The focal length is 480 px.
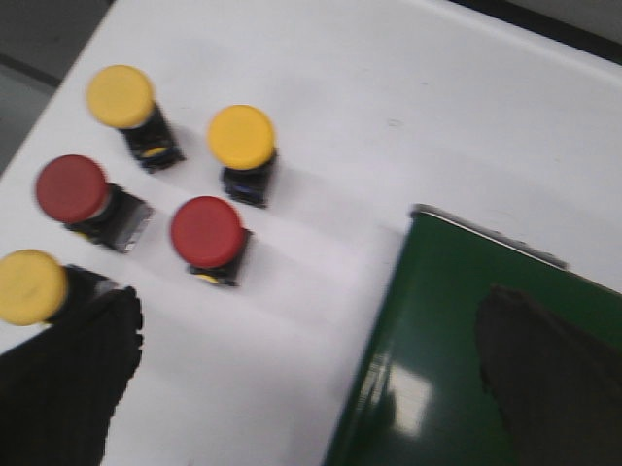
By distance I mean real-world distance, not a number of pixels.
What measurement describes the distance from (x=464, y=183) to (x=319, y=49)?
0.146m

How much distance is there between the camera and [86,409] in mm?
85

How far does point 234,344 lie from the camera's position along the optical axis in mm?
301

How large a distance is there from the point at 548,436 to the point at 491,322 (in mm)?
26

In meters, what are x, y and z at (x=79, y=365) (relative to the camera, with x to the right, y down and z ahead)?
(-0.039, 0.026, 0.082)

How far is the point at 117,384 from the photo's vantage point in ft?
0.318

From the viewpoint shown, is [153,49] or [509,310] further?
[153,49]

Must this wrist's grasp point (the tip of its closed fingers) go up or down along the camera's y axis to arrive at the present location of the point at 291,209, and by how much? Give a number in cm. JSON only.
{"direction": "up", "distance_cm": 3.6}

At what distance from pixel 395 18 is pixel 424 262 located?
0.213m

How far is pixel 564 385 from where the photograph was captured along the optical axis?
0.080m

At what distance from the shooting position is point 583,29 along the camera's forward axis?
362mm

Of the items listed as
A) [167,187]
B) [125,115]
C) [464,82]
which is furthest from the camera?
[464,82]

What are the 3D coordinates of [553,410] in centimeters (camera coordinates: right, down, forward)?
(4.2, 3.4, 8.4)

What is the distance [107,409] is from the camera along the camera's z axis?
9.3 centimetres

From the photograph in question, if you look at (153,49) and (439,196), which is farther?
(153,49)

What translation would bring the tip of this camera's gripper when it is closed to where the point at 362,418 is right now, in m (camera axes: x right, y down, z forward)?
(0.024, 0.064, 0.111)

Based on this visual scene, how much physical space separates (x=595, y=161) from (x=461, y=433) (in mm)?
222

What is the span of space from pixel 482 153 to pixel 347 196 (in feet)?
0.332

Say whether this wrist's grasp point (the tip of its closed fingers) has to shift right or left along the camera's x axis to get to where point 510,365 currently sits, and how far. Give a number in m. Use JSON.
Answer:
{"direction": "right", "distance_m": 0.041}

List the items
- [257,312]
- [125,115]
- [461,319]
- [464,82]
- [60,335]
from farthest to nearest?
[464,82] > [257,312] > [125,115] > [461,319] > [60,335]

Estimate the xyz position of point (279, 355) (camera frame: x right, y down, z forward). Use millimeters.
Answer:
(-20, 89, 299)

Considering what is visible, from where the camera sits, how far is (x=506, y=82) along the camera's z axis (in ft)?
1.170

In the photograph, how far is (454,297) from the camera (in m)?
0.243

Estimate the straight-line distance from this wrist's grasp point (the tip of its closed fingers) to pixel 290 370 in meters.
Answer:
0.192

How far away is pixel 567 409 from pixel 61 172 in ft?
0.824

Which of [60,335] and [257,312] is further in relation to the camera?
[257,312]

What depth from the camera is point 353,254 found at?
31.7cm
